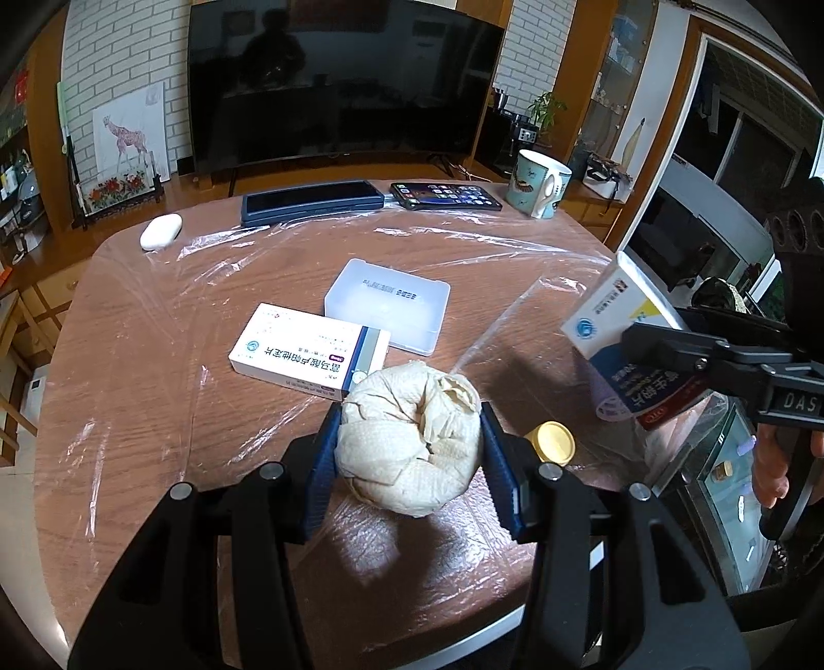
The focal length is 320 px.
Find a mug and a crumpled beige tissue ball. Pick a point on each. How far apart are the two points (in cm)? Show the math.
Mug: at (538, 183), depth ~ 36.9 cm
Crumpled beige tissue ball: at (407, 438), depth ~ 9.7 cm
Difference in the image plane ~ 29.9 cm
Depth difference = 36.9 - 9.7 = 27.2 cm
Distance = sqrt(difference in the image plane**2 + depth difference**2) = sqrt(29.9**2 + 27.2**2) = 40.4 cm
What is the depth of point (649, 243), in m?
2.215
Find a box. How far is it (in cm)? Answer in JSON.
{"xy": [613, 330], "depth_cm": 12.0}
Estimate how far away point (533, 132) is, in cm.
128.0
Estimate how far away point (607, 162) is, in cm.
160.5
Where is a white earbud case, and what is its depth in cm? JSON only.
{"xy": [160, 231], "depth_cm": 24.4}
